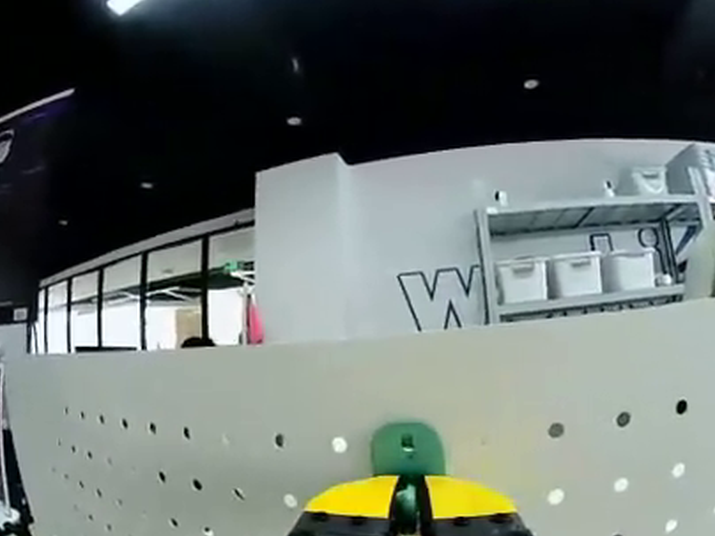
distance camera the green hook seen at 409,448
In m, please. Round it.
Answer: Maybe 0.1 m.
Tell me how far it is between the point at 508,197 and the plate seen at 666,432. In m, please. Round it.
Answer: 2.7 m
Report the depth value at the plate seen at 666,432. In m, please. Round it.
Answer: Around 0.1 m.
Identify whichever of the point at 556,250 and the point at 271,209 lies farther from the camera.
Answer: That's the point at 271,209.
